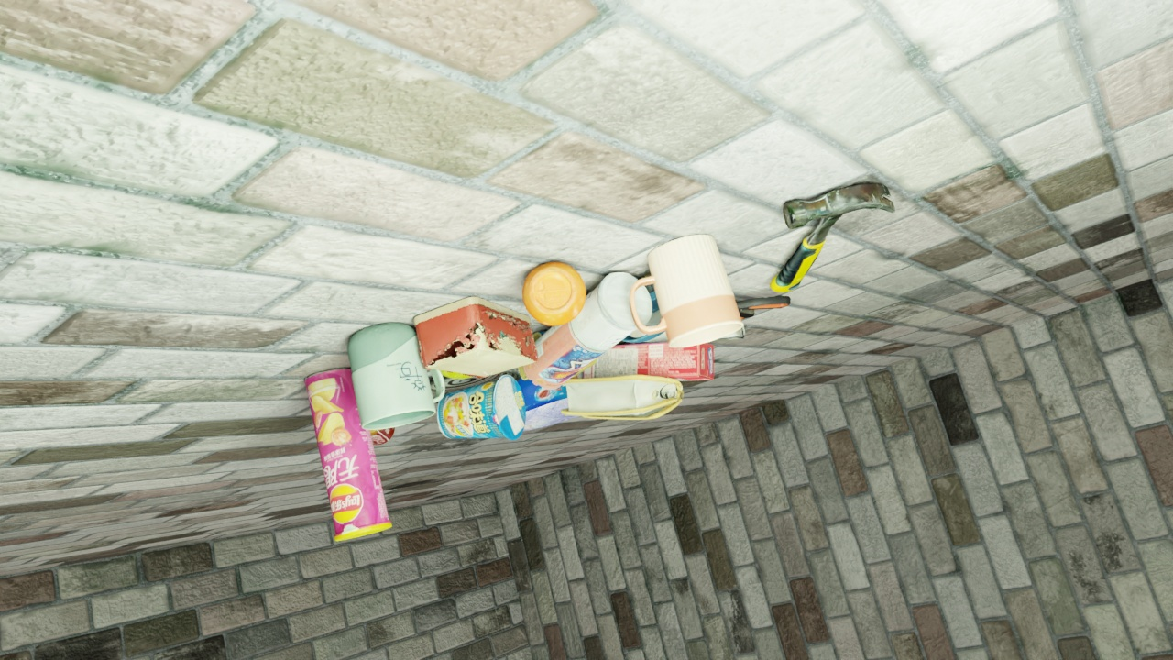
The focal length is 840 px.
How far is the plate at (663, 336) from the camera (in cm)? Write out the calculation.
Edges: (625, 339), (744, 332)
Real size parallel to the image plane: about 16.7 cm
Size in pixels = sqrt((744 - 625)^2 + (339 - 332)^2) = 119 px
Distance from the camera = focal length * real size / size in pixels = 840 * 16.7 / 119 = 117.9 cm
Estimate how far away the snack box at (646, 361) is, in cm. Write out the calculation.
Edges: (580, 372), (714, 377)
Real size parallel to the image plane: about 20.6 cm
Size in pixels = sqrt((714 - 580)^2 + (377 - 372)^2) = 134 px
Distance from the camera = focal length * real size / size in pixels = 840 * 20.6 / 134 = 129.1 cm
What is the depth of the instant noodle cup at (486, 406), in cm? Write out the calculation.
Edges: (437, 409), (525, 409)
Real size parallel to the image plane: about 13.3 cm
Size in pixels = 525 - 437 = 88 px
Distance from the camera = focal length * real size / size in pixels = 840 * 13.3 / 88 = 127.0 cm
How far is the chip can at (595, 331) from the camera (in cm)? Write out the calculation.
Edges: (537, 385), (644, 286)
Real size parallel to the image plane: about 17.9 cm
Size in pixels = sqrt((644 - 537)^2 + (385 - 286)^2) = 146 px
Distance from the camera = focal length * real size / size in pixels = 840 * 17.9 / 146 = 103.0 cm
